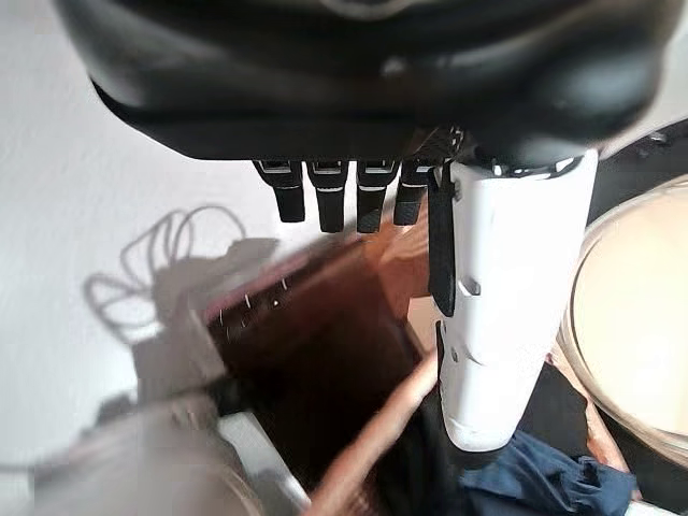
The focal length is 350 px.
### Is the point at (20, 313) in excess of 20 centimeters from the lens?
yes

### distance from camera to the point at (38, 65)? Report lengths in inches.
20.8 inches

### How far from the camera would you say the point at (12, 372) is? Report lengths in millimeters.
445 millimeters

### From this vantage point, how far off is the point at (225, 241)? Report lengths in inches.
22.7 inches

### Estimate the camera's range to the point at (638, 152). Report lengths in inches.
16.6 inches

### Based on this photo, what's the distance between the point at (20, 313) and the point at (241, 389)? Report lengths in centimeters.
30.7 centimeters

